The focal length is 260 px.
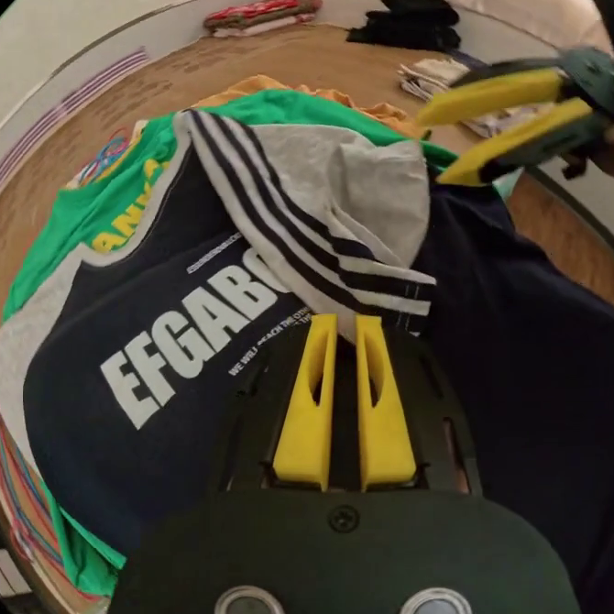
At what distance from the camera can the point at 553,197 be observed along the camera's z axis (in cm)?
107.2

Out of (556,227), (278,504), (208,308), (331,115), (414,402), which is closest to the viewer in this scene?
(278,504)

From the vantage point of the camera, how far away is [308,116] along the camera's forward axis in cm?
35.3

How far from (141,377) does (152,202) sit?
22.5 cm

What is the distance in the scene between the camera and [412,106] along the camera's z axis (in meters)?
0.496

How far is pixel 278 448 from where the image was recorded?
0.067 metres

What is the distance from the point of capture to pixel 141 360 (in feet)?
0.634

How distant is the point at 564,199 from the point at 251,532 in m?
2.030

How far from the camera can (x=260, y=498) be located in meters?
0.049

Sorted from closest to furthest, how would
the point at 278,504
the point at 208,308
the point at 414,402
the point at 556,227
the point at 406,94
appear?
the point at 278,504 → the point at 414,402 → the point at 208,308 → the point at 406,94 → the point at 556,227

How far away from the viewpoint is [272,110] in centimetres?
35.4

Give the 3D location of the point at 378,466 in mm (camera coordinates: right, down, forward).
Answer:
(18, 42, 58)

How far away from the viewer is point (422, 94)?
506 mm

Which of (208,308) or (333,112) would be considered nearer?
(208,308)

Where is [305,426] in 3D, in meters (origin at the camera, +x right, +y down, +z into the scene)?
(-0.001, 0.035, 0.072)

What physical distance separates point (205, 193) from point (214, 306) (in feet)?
0.509

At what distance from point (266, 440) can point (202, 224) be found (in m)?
0.264

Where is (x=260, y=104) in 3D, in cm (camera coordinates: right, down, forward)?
(-9.0, -33.5, 35.9)

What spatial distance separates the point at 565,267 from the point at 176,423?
1626mm

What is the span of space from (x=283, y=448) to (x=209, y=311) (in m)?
0.170

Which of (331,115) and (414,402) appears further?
(331,115)

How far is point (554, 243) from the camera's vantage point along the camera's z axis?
945 mm

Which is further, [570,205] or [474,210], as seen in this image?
[570,205]
